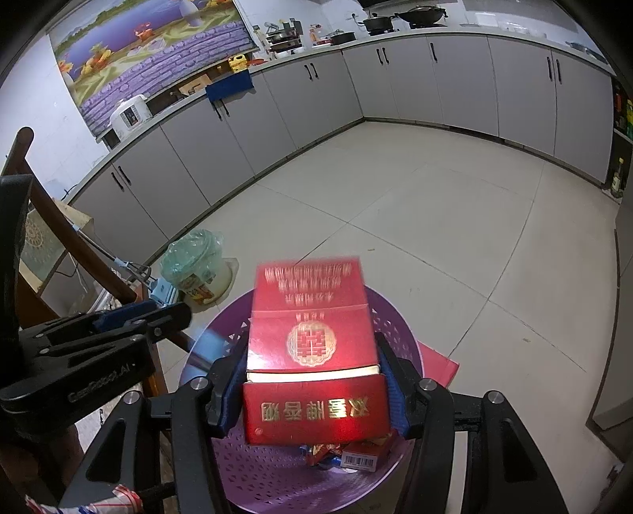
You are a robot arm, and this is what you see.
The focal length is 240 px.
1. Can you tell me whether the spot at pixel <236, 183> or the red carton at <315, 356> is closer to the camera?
red carton at <315, 356>
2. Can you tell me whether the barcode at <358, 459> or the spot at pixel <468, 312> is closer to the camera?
barcode at <358, 459>
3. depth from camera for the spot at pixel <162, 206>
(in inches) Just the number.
49.7
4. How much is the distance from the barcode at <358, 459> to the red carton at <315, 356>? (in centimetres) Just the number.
18.2
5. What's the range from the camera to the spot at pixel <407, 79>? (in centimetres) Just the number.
117.6
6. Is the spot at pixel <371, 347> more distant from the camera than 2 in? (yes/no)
yes
